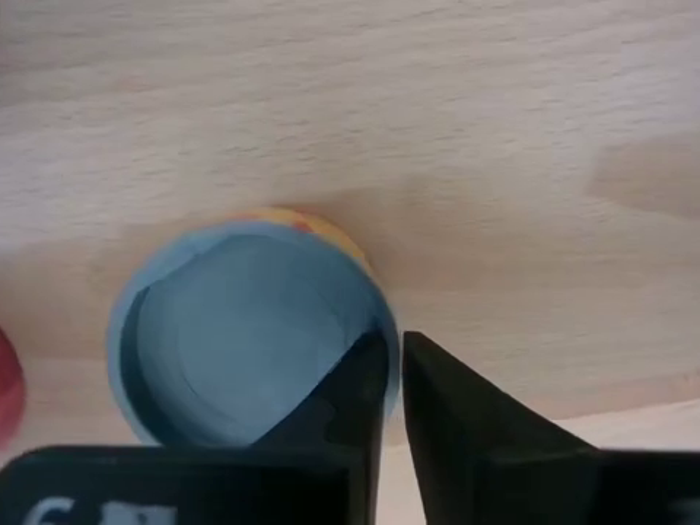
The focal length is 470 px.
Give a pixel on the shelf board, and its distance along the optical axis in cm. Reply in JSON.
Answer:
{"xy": [533, 174], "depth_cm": 12.8}

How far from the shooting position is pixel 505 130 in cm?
12.5

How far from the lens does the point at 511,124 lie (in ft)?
0.408

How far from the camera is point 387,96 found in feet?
0.401

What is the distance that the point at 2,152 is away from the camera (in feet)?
0.405

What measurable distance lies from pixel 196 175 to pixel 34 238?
0.162ft

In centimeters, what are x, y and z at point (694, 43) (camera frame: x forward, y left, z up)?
(12.0, -8.8, 5.6)

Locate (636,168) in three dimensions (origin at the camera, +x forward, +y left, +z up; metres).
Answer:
(0.128, -0.077, 0.025)

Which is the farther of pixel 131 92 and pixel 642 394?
pixel 642 394

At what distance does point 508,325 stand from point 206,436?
3.48 inches

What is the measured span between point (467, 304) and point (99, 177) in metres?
0.107

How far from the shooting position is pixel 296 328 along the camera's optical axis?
11.4 cm

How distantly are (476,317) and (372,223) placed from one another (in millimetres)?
41

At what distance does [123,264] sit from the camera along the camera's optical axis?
0.132m

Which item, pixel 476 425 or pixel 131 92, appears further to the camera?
pixel 131 92

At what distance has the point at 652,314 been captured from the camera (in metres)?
0.138

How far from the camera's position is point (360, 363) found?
0.086 m
